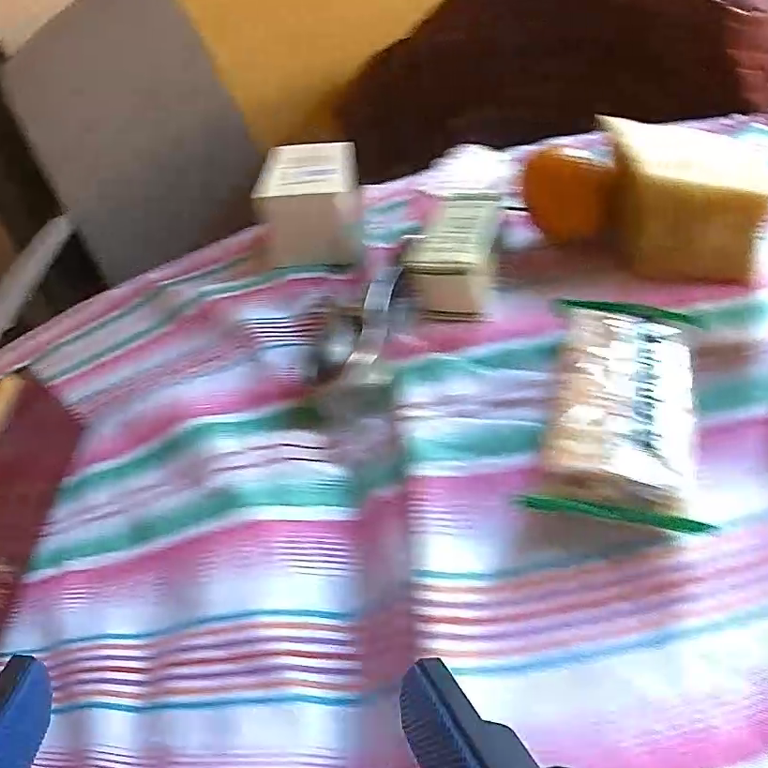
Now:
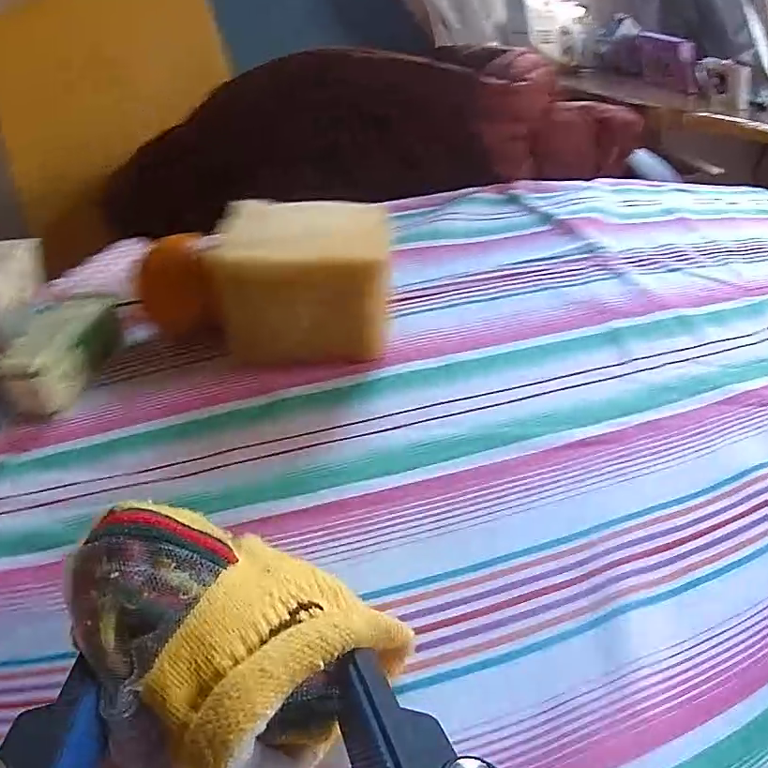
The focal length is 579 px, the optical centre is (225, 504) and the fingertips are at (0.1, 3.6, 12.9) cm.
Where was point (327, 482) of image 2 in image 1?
out of view
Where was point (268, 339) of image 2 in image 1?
[681, 256]
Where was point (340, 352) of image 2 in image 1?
[732, 274]
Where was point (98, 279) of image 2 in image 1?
[465, 182]
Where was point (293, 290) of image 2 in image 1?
[709, 212]
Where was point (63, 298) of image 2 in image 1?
[430, 199]
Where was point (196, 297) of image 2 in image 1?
[587, 209]
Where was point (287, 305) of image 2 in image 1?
[702, 225]
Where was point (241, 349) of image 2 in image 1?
[644, 263]
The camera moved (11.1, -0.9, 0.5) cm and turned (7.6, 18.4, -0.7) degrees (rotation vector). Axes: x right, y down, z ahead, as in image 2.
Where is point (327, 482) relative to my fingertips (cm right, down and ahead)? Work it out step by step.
In image 1: out of view, so can't triangulate
Depth ≈ 19.2 cm
Right of the camera = (x − centre x) × depth ÷ focal length = (327 − 225) × 19.2 ÷ 579 = 3.4 cm
Down from the camera = (y − centre y) × depth ÷ focal length = (482 − 504) × 19.2 ÷ 579 = -0.7 cm
From the fingertips = (right, down, depth) − fingertips = (3.4, -0.7, 19.2) − (0.1, 3.6, 12.9) = (3.3, -4.3, 6.3) cm
If I closed now, would that point be between the fingertips? no
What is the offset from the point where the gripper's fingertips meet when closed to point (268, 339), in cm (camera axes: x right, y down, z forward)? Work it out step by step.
In image 1: (681, 256)
Lens distortion: too large to triangulate
Depth ≈ 23.3 cm
Right of the camera ≈ 1.8 cm
Down from the camera ≈ -6.9 cm
From the fingertips = (right, down, depth) − fingertips = (1.8, -6.9, 23.3) − (0.1, 3.6, 12.9) = (1.7, -10.5, 10.4) cm
If I closed now, would that point be between the fingertips? no
